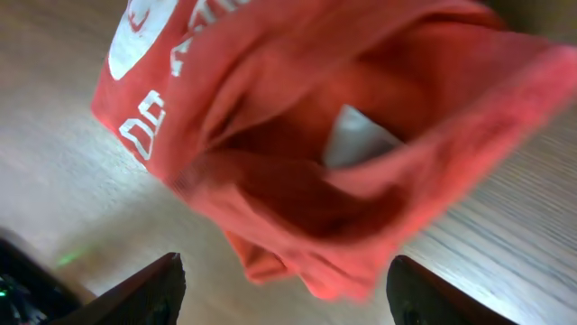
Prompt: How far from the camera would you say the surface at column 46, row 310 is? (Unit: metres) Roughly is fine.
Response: 0.35 m from the camera.

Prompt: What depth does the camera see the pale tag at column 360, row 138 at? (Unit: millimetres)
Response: 147 mm from the camera.

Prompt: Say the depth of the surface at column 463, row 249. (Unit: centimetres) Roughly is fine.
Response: 18 cm or so.

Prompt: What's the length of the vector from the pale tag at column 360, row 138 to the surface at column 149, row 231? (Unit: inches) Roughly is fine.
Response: ~9 in

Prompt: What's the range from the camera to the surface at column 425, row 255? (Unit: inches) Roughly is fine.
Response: The depth is 8 in.

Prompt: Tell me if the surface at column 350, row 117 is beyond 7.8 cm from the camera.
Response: yes

